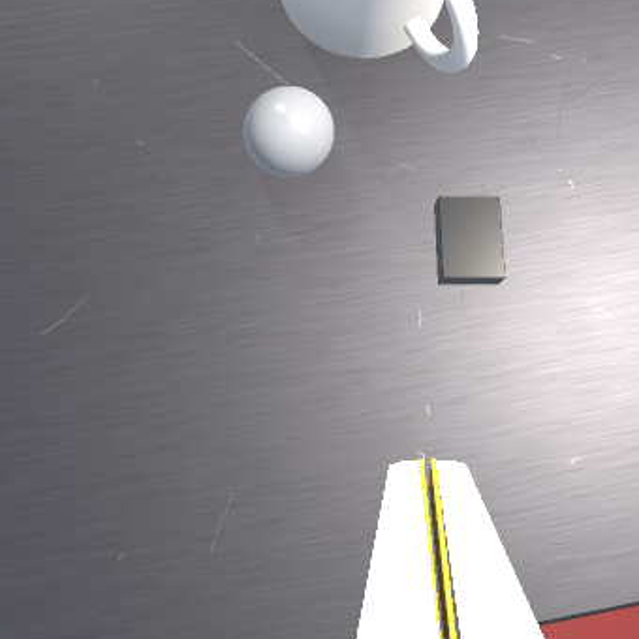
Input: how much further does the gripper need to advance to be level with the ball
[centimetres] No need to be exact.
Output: approx. 26 cm
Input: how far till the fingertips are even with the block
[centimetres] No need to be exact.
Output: approx. 25 cm
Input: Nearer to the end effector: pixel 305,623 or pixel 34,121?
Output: pixel 305,623
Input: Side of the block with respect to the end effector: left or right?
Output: right
